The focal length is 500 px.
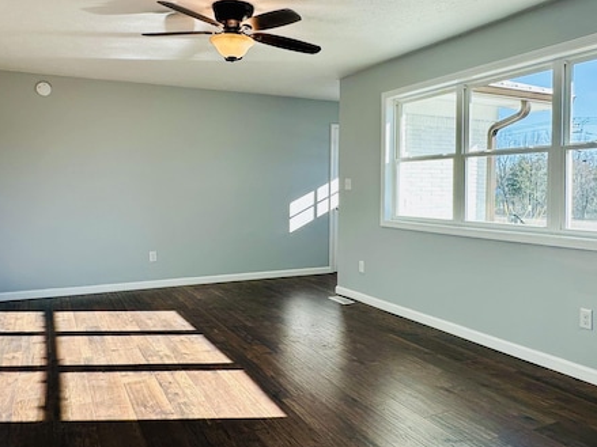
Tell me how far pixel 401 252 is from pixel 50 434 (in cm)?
310

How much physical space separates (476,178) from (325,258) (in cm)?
325

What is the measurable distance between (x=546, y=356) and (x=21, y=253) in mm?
4969

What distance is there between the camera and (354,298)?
5268mm

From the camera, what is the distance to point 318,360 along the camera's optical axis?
344 centimetres

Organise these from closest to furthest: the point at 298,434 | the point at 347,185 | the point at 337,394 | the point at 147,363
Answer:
the point at 298,434 → the point at 337,394 → the point at 147,363 → the point at 347,185

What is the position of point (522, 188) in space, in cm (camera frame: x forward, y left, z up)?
(352, -161, 26)

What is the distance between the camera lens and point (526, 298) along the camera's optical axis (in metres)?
3.39

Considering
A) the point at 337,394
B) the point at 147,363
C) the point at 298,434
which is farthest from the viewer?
the point at 147,363

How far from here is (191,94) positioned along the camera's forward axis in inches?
233

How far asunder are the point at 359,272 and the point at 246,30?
2828 mm

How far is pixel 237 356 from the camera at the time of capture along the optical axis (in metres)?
3.53

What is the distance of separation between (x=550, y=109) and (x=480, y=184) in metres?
0.80

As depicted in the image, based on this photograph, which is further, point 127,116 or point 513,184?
point 127,116

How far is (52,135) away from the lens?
5.32 m

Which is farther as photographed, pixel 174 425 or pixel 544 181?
pixel 544 181

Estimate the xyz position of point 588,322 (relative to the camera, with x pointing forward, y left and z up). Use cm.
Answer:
(300, -176, -60)

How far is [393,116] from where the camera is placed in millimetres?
4756

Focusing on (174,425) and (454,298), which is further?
(454,298)

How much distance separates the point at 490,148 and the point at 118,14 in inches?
113

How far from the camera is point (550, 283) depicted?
3.22 m

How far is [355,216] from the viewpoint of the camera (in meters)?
5.24

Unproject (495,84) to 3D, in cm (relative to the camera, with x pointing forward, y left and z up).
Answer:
(370, -150, 106)
